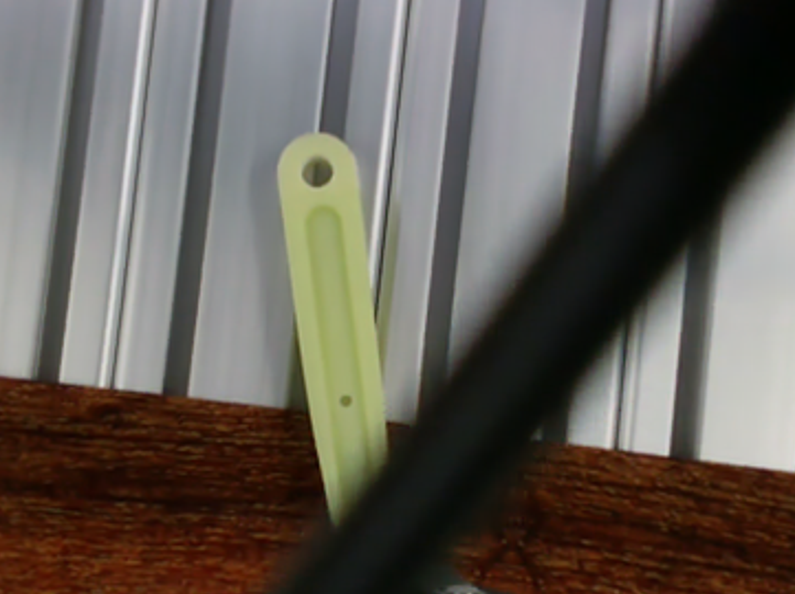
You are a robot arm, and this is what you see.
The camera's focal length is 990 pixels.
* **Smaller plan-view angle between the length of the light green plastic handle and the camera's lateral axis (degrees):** 83
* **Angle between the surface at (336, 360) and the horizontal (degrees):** 14
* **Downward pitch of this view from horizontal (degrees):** 84
